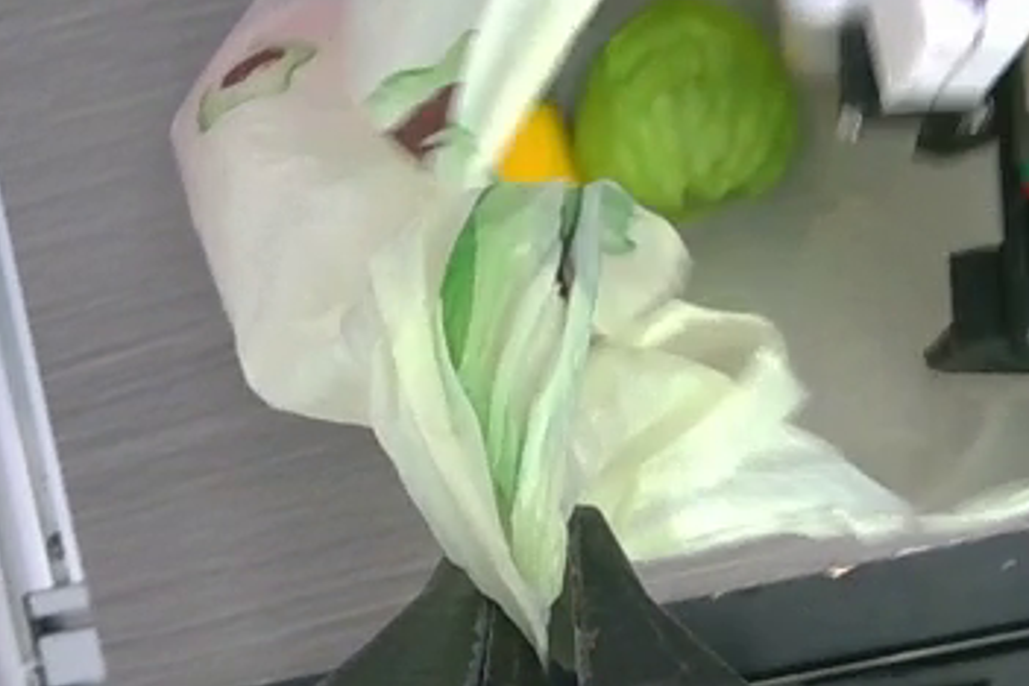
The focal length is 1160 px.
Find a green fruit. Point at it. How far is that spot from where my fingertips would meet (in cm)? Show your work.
Where the fingertips would meet: at (539, 517), depth ≈ 14.9 cm
Green fruit: at (690, 118), depth ≈ 37.1 cm
Forward = object depth − fingertip depth = 37.1 − 14.9 = 22.2 cm
Right of the fingertips ≈ 4.4 cm
Down from the fingertips ≈ -10.1 cm
Distance = √(forward² + right² + down²) = √(22.2² + 4.4² + (-10.1)²) = 24.8 cm
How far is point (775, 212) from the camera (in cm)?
41.6
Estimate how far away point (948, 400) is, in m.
0.401
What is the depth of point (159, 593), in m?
0.447
